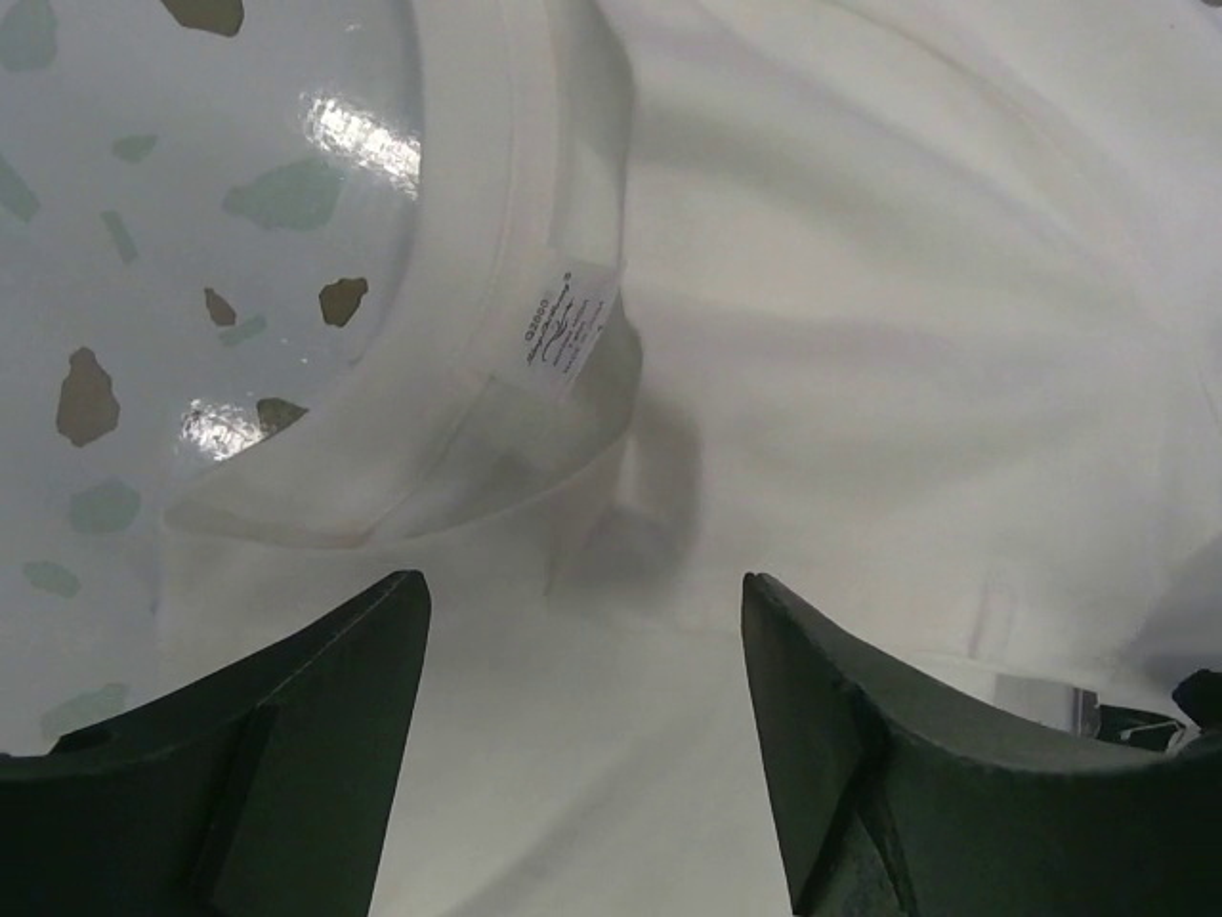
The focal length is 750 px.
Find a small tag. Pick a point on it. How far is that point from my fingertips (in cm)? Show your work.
Where the fingertips would meet: at (582, 587), depth ~ 14.8 cm
Small tag: at (548, 339), depth ~ 17.5 cm
Ahead = object depth - fingertip depth = 17.5 - 14.8 = 2.7 cm
Right of the fingertips ~ -0.9 cm
Down from the fingertips ~ -5.4 cm
Distance = sqrt(ahead**2 + right**2 + down**2) = sqrt(2.7**2 + (-0.9)**2 + (-5.4)**2) = 6.1 cm
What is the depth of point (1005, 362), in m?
0.201
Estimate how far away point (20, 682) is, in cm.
16.7
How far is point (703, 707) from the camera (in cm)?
20.5
